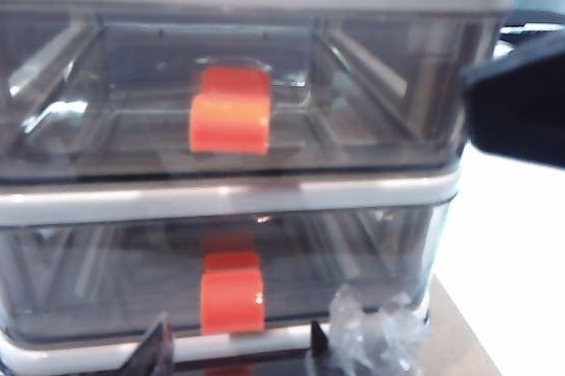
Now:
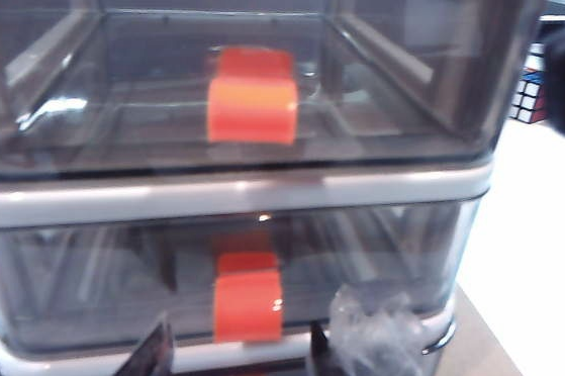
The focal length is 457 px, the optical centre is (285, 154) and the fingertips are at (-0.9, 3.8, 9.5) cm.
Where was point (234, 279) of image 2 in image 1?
[219, 276]
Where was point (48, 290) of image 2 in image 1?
[46, 286]
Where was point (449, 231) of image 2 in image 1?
[422, 234]
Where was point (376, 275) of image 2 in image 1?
[358, 274]
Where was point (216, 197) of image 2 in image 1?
[201, 201]
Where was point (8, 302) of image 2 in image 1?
[9, 296]
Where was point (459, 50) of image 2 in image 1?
[426, 69]
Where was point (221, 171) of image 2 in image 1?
[206, 177]
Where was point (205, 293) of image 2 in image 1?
[194, 289]
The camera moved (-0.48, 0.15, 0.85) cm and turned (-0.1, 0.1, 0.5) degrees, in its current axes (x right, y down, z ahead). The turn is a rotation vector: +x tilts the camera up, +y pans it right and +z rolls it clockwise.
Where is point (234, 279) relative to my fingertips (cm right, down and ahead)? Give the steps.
Match in image 1: (219, 276)
Lens distortion: small
With the camera's turn undone = (219, 276) rotated by (0.1, -0.1, -0.5) degrees = (219, 276)
Shift in x = 219 - 234 = -15 px
Pixels from centre = 219 - 285 = -66 px
Depth = (focal length * move right - pixels from centre * move ahead) / shift = (457 * (-0.48) - (-66) * 0.85) / (-15) = (-219.36 - (-56.1)) / (-15) = -163.26 / (-15) = 10.9 cm
Right of the camera = (x - centre x) * depth / focal length = (234 - 285) * 10.9 / 457 = -1.2 cm
Down from the camera = (y - centre y) * depth / focal length = (279 - 154) * 10.9 / 457 = 3.0 cm
Offset = (right, down, depth) - fingertips = (-1.2, 3.0, 10.9) - (-0.9, 3.8, 9.5) = (-0.3, -0.8, 1.4) cm
Between the fingers? no
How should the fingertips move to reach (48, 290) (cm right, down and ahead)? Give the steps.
Match in image 1: (46, 286)
Lens distortion: small
With the camera's turn undone = (46, 286) rotated by (0.1, -0.1, -0.5) degrees = (46, 287)
Shift in y = 287 - 290 = -3 px, too small to triangulate
Depth by eye: about 11.2 cm
Right of the camera = (x - centre x) * depth / focal length = (48 - 285) * 11.2 / 457 = -5.8 cm
Down from the camera = (y - centre y) * depth / focal length = (290 - 154) * 11.2 / 457 = 3.3 cm
Offset = (right, down, depth) - fingertips = (-5.8, 3.3, 11.2) - (-0.9, 3.8, 9.5) = (-4.9, -0.5, 1.7) cm
Between the fingers? no
